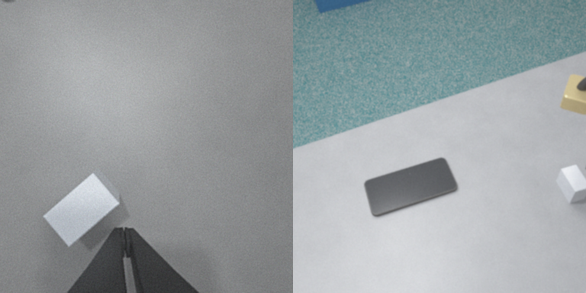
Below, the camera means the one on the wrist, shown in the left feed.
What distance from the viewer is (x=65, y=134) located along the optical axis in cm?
15.8

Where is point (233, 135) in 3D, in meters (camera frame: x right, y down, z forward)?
(0.070, -0.009, 0.181)

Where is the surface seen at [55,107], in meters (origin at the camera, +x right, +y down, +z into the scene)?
(-0.079, -0.033, 0.157)

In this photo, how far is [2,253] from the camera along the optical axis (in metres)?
0.148

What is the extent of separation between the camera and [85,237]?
159mm

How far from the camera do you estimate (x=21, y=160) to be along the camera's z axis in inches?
5.96

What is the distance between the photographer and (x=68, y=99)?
15.9 cm

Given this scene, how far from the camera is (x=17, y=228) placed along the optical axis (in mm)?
150

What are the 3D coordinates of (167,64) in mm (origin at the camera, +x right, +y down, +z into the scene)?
(15, -70, 173)

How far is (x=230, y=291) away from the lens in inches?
7.01

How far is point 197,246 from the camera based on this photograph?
17.4 cm

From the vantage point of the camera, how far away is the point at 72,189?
158 millimetres
